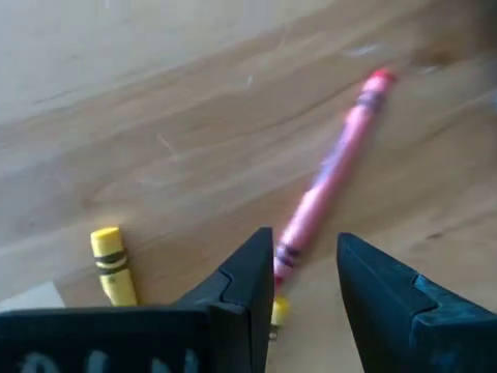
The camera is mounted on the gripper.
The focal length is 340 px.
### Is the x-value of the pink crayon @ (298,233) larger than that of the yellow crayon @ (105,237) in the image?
Yes

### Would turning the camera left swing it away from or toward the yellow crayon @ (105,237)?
Toward

